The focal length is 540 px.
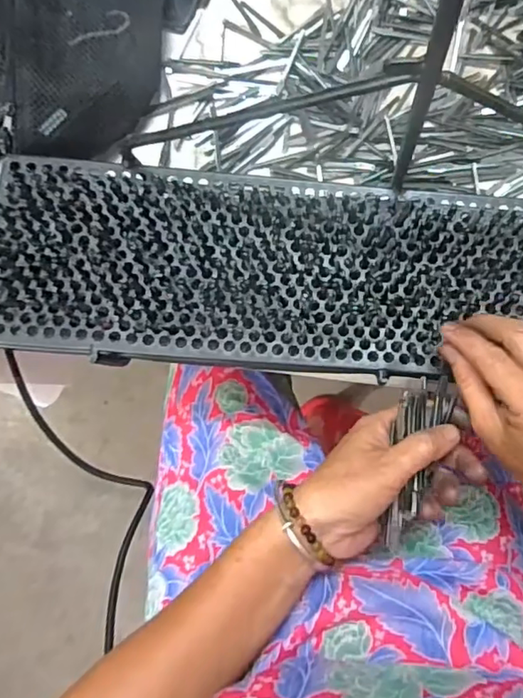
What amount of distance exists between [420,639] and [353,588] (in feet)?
0.171

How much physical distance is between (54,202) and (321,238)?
20.3cm

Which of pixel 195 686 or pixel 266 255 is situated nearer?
pixel 195 686

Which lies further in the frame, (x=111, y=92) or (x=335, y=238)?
(x=111, y=92)

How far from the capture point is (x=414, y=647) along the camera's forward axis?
13.38 inches

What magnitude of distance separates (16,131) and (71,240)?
0.371ft

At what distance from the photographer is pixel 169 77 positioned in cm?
50.8

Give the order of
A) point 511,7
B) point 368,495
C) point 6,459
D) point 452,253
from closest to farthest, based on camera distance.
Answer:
point 368,495 → point 452,253 → point 511,7 → point 6,459

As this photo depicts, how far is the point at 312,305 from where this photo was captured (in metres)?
0.410

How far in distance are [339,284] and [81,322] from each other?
0.626 ft

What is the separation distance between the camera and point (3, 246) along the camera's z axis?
0.440 m

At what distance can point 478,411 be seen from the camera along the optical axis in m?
0.340

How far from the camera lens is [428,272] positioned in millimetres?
396

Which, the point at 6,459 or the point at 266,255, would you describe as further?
the point at 6,459

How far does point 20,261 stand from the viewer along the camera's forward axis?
1.439 feet

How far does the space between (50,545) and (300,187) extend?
3.175 ft

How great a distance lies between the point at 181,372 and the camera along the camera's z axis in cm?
57.7

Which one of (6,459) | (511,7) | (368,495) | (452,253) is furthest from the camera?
(6,459)

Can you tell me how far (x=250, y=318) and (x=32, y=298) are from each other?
0.521 ft

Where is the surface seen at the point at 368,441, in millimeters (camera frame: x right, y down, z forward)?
(76, 59, 364)

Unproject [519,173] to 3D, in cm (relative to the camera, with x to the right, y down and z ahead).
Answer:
(24.1, -16.5, 44.7)

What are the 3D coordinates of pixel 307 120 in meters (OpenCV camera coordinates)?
(0.046, -0.216, 0.482)

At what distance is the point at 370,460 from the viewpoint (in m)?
0.352
